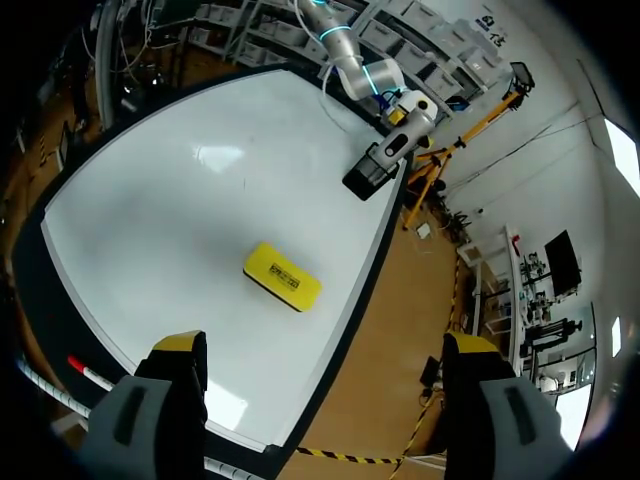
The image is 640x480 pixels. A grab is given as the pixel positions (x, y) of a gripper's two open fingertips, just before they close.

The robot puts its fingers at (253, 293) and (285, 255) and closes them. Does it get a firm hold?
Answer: Yes

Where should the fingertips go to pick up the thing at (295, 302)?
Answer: [[272, 311], [297, 261]]

